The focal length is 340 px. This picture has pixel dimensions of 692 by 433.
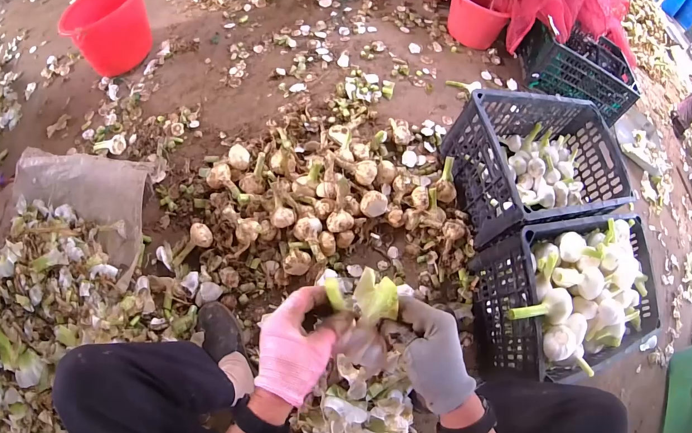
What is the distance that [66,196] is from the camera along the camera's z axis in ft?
2.157

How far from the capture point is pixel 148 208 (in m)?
0.732

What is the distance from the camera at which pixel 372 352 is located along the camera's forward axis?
0.335 meters

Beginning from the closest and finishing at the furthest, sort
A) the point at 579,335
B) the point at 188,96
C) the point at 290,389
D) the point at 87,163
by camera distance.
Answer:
the point at 290,389 < the point at 579,335 < the point at 87,163 < the point at 188,96

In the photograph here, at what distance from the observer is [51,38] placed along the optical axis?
0.934 meters

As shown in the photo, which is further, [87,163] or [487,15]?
[487,15]

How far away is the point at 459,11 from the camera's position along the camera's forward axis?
3.220ft

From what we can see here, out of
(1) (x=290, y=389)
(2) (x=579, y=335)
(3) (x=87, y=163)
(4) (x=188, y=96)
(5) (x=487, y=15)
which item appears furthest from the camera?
(5) (x=487, y=15)

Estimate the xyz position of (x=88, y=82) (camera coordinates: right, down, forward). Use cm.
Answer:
(-88.7, -46.2, 86.9)

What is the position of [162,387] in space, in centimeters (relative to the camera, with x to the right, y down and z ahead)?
(-20.9, 20.1, 31.9)

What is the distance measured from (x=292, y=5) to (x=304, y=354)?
1184 mm

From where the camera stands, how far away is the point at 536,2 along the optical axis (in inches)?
31.98

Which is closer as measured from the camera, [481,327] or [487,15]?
[481,327]

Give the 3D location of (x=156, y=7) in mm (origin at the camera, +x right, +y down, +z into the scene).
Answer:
(-741, -830, 1019)

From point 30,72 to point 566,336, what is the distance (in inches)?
74.96

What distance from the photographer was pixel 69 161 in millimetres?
681

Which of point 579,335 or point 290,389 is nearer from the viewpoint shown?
point 290,389

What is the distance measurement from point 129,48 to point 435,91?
0.955 meters

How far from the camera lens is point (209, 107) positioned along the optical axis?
2.802ft

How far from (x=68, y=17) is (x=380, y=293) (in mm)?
1179

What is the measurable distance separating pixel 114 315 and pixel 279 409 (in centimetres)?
49.2

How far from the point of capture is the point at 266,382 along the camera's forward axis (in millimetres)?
283

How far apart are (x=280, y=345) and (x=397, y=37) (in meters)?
1.064
